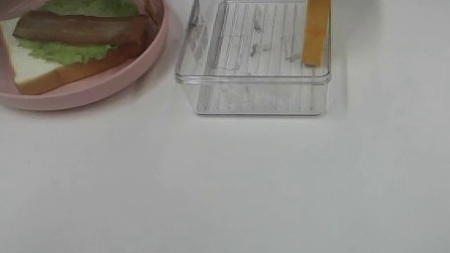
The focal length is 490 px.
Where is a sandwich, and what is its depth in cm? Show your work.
Pixel: (84, 33)
Edge pixels: (9, 59), (138, 13)
Span in pixels = √((138 - 9)² + (59 - 13)²) = 137 px
Actual span ≈ 12.6 cm
Depth = focal length · actual span / span in pixels = 490 · 12.6 / 137 = 45.1 cm
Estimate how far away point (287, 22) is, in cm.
52.5
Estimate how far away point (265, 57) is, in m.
0.49
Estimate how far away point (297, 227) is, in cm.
37.9
